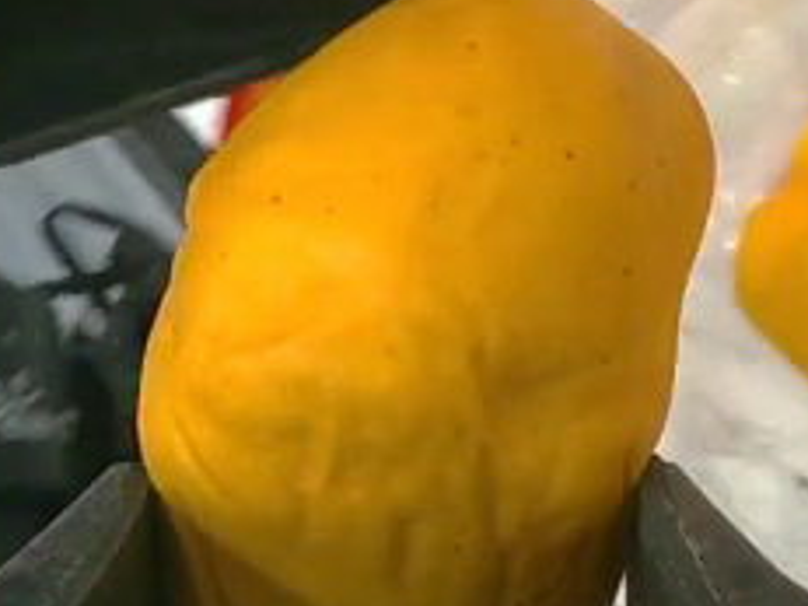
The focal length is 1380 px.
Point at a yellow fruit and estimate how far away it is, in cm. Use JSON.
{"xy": [421, 317], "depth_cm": 11.6}
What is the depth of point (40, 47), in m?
0.16
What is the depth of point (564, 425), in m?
0.12
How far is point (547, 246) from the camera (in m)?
0.12
